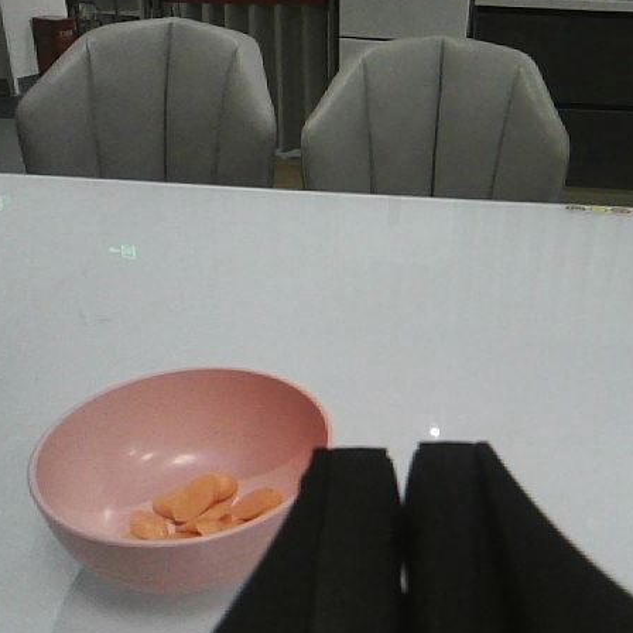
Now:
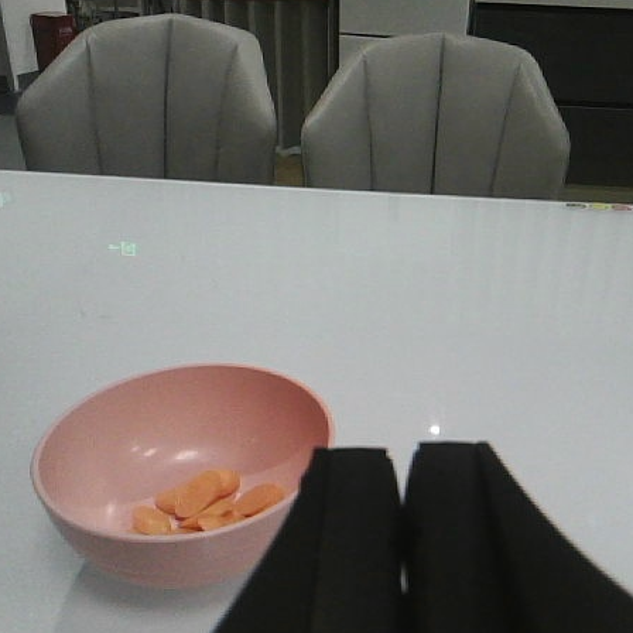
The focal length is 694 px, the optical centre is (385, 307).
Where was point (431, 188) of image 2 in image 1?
[431, 191]
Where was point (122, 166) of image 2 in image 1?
[121, 168]
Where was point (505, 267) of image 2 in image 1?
[504, 270]
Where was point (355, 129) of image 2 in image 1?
[354, 132]
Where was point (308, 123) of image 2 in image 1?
[308, 126]
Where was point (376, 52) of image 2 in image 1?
[376, 55]
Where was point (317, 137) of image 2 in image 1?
[316, 140]
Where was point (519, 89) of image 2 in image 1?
[518, 92]
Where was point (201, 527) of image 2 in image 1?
[199, 532]
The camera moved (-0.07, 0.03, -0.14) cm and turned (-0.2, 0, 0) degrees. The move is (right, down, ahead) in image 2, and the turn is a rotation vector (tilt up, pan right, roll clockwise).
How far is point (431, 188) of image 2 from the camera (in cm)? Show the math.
Same point in image 1: (431, 191)
Lens distortion: small
With the camera's turn undone = (431, 191) rotated by (0.2, 0, 0) degrees = (431, 189)
Shift in y = 189 - 188 = 1 px, too small to triangulate
Depth by eye ≈ 133.9 cm
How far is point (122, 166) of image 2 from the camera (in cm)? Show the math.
Same point in image 1: (121, 168)
Lens distortion: small
With the camera's turn undone = (121, 168) rotated by (0.2, 0, 0) degrees = (121, 165)
Shift in x = 121 - 122 = -1 px, too small to triangulate
Depth by eye ≈ 138.2 cm
